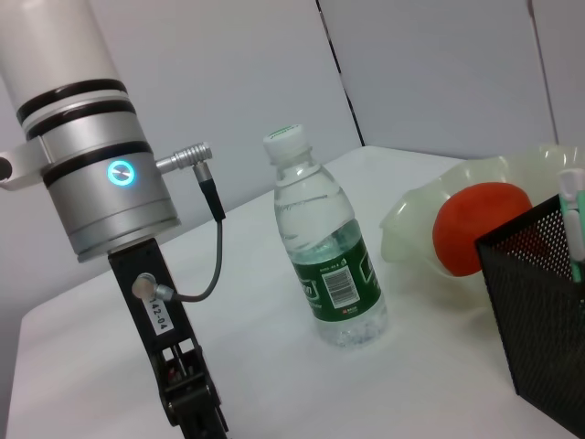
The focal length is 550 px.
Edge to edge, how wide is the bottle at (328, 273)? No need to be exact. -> I'd say 0.06 metres.
